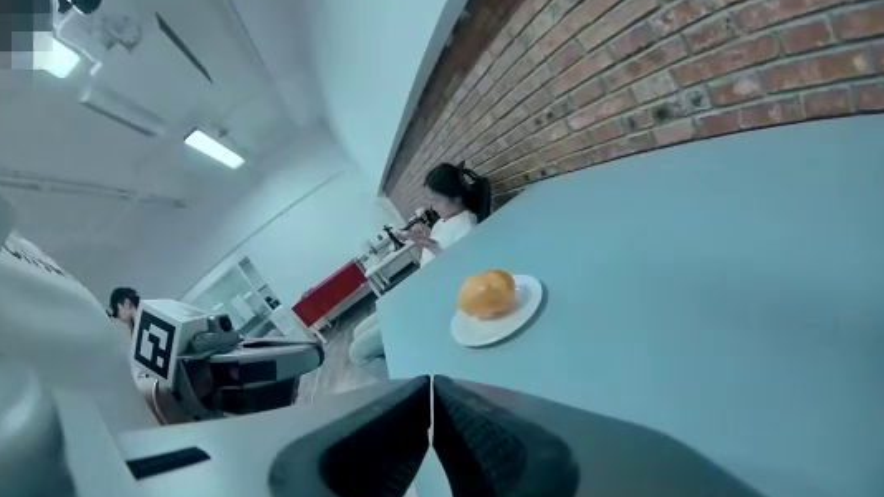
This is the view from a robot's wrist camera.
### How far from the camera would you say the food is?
33.5 centimetres, roughly.

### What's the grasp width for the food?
Around 7.7 centimetres, I'd say.

